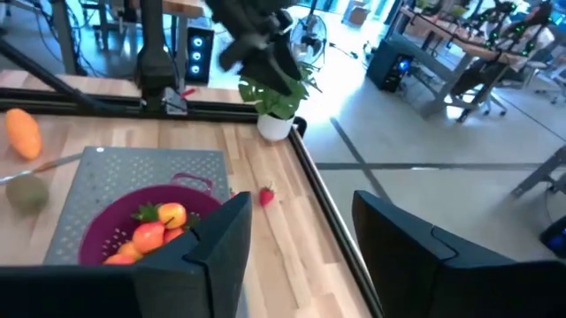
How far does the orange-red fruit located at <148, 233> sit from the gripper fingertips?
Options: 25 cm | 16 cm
25 cm
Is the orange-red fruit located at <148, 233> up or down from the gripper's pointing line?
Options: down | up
down
